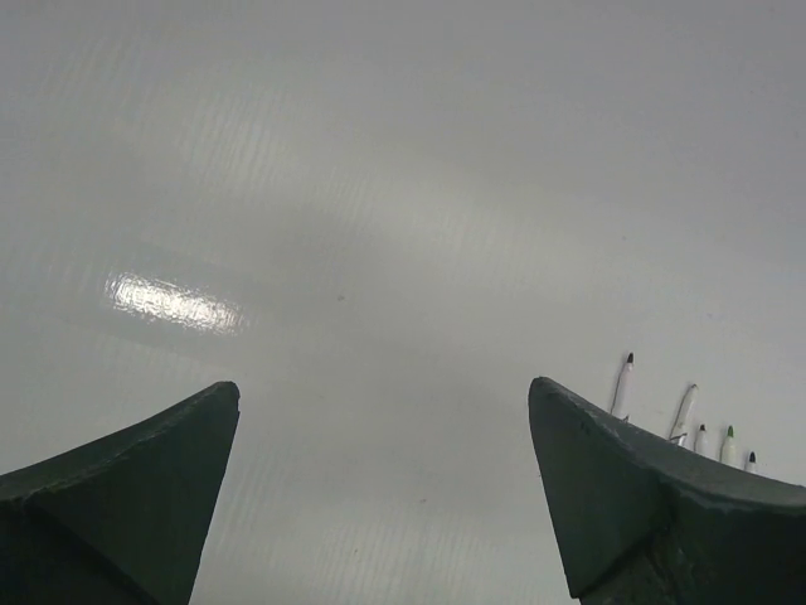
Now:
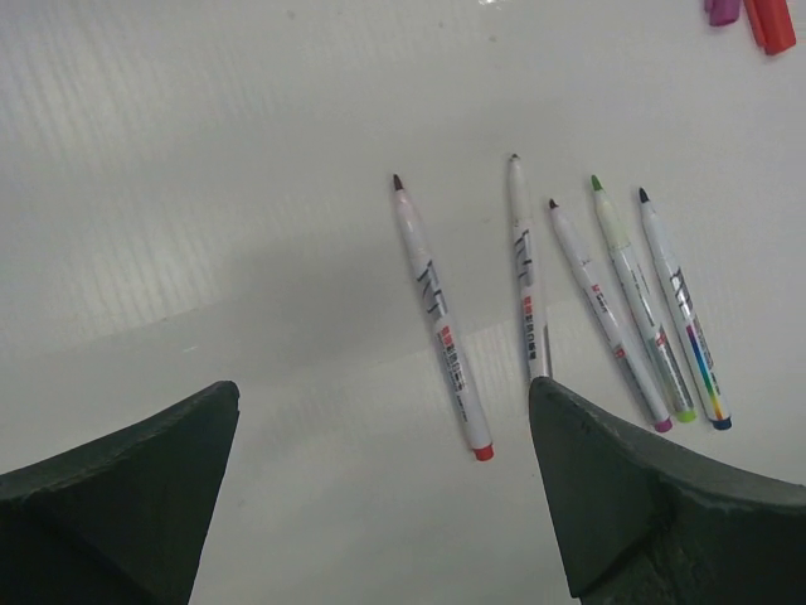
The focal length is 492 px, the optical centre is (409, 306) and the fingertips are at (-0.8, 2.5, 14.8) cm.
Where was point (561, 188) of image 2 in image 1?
[709, 422]
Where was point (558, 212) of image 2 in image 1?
[704, 434]
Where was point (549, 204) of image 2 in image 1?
[700, 427]
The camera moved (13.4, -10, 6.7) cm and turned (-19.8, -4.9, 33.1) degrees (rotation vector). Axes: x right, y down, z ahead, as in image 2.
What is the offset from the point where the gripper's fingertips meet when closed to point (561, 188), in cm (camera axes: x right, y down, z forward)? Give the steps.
Match in image 1: (709, 422)
Lens distortion: small
With the camera's turn undone = (709, 422) rotated by (19.8, 4.9, -33.1) degrees = (748, 46)
Disparity in x = 748 − 561 = 187 px
Pixels from centre = 748 − 409 = 339 px
Depth = (focal length × move right − pixels from centre × move ahead) / disparity = (492 × 13.4 − 339 × 6.7) / 187 = (6592.8 − 2271.3) / 187 = 4321.5 / 187 = 23.1 cm
Right of the camera = (x − centre x) × depth / focal length = (561 − 409) × 23.1 / 492 = 7.1 cm
Down from the camera = (y − centre y) × depth / focal length = (188 − 306) × 23.1 / 492 = -5.5 cm
Offset = (right, down, depth) − fingertips = (7.1, -5.5, 23.1) − (-0.8, 2.5, 14.8) = (7.9, -8.0, 8.3) cm
Is that point where the fingertips would close? no
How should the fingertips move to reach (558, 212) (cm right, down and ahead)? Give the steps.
Match in image 1: (704, 434)
Lens distortion: small
With the camera's turn undone = (704, 434) rotated by (19.8, 4.9, -33.1) degrees = (748, 62)
Disparity in x = 748 − 558 = 190 px
Pixels from centre = 748 − 409 = 339 px
Depth = (focal length × move right − pixels from centre × move ahead) / disparity = (492 × 13.4 − 339 × 6.7) / 190 = (6592.8 − 2271.3) / 190 = 4321.5 / 190 = 22.7 cm
Right of the camera = (x − centre x) × depth / focal length = (558 − 409) × 22.7 / 492 = 6.9 cm
Down from the camera = (y − centre y) × depth / focal length = (212 − 306) × 22.7 / 492 = -4.3 cm
Offset = (right, down, depth) − fingertips = (6.9, -4.3, 22.7) − (-0.8, 2.5, 14.8) = (7.7, -6.8, 7.9) cm
Is that point where the fingertips would close? no
